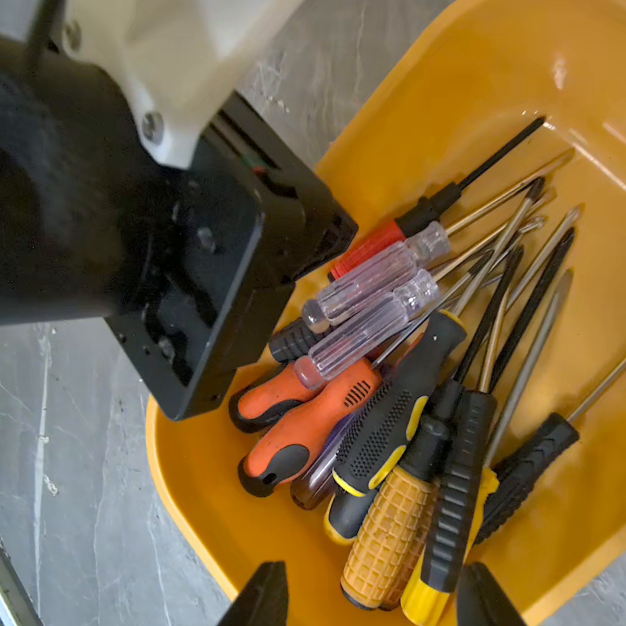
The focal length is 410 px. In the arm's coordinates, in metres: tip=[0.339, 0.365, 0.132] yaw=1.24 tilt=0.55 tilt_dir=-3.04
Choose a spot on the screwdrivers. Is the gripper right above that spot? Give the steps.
Screwdrivers: pixel (407, 418)
Spot straight below the gripper: (405, 484)
Offset right in the picture ≈ 0.001 m
Offset up in the picture ≈ 0.026 m
Picture right, in the arm's axes = (cos(yaw), sin(yaw)) = (cos(1.24), sin(1.24)) = (0.325, 0.946)
Picture up, in the arm's axes = (-sin(yaw), cos(yaw)) = (-0.946, 0.325)
Move = offset right × picture right + offset up × picture up = 0.001 × (0.325, 0.946) + 0.026 × (-0.946, 0.325) = (-0.024, 0.009) m
Goal = tip + move = (0.339, 0.365) + (-0.024, 0.009) = (0.315, 0.374) m
Distance to move = √((-0.024)² + 0.009²) = 0.026 m
Lined up (within 0.02 m)? 0.026 ≥ 0.02, so no
